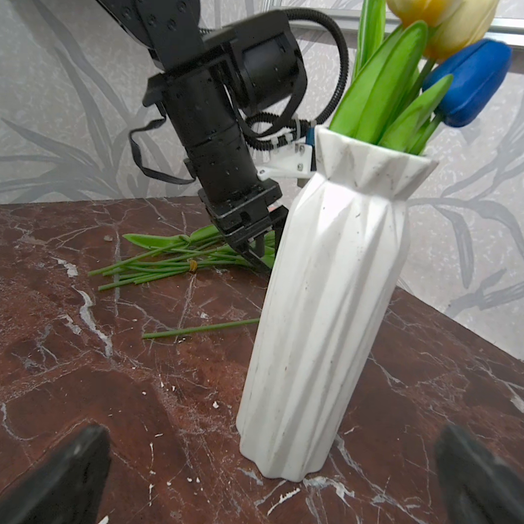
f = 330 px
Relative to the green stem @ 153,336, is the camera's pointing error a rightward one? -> Yes
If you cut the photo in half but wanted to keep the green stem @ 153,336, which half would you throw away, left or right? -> Right
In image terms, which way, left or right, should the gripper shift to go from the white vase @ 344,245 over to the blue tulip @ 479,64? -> Right
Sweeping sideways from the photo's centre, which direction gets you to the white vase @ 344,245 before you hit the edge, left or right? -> Right
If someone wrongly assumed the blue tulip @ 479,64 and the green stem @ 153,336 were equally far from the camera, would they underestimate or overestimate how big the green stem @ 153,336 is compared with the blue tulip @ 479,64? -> Underestimate
